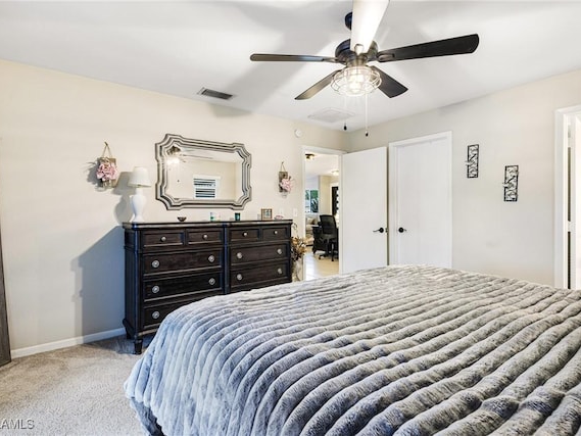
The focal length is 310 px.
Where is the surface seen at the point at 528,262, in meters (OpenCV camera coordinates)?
(2.33, 0.44, 3.01)

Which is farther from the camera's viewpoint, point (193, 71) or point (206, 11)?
point (193, 71)

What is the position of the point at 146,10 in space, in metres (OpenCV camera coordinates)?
(-0.89, -1.29, 1.90)

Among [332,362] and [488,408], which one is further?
[332,362]

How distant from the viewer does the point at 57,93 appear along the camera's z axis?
2692 mm

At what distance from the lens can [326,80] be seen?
2086mm

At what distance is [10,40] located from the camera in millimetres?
2210

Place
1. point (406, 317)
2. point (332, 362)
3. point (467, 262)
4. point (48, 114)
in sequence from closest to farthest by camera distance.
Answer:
point (332, 362), point (406, 317), point (48, 114), point (467, 262)

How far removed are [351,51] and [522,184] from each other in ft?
7.76

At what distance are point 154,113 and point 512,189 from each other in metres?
3.74

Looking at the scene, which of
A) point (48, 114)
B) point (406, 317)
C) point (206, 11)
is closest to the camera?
point (406, 317)

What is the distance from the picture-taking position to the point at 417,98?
339 centimetres

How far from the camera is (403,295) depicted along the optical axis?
151 cm

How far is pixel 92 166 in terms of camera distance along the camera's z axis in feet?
9.37

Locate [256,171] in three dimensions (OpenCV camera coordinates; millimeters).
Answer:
(-426, -595, 3878)

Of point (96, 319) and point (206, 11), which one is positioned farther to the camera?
point (96, 319)

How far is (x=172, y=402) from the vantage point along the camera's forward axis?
1146mm

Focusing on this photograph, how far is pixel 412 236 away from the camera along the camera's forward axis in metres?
4.00

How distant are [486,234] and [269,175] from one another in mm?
2591

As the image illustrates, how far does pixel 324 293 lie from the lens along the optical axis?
1.56 meters

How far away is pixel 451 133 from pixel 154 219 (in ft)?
11.3

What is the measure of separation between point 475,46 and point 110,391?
299 cm

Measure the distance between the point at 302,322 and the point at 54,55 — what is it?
9.36 ft
